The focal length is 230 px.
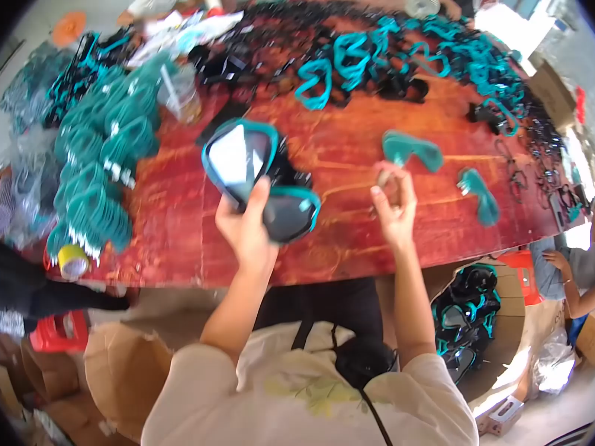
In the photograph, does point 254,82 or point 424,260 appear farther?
point 254,82

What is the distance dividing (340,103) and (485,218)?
0.473m

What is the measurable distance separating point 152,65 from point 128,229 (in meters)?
0.454

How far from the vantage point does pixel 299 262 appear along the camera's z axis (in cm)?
42.2

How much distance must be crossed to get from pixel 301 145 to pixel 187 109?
309 mm

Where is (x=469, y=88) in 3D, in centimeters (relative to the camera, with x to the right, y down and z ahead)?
(63.9, -51.1, 56.2)

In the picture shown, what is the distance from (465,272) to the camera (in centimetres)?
62.3

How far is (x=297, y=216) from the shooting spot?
0.287m

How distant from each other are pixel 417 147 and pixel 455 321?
22.17 inches

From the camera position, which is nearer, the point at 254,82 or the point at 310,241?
the point at 310,241

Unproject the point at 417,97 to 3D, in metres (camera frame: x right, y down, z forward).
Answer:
(0.343, -0.366, 0.519)

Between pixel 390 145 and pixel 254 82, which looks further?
pixel 254 82

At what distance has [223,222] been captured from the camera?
0.277 meters

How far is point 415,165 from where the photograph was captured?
0.473m

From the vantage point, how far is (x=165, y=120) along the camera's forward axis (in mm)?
517

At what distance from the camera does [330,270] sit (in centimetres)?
41.6

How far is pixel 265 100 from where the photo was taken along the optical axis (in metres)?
0.526

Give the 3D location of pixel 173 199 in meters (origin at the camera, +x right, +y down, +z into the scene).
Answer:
(-0.278, -0.055, 0.458)

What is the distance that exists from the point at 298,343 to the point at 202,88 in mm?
666

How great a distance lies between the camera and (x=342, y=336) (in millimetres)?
446

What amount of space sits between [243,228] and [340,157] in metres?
0.310
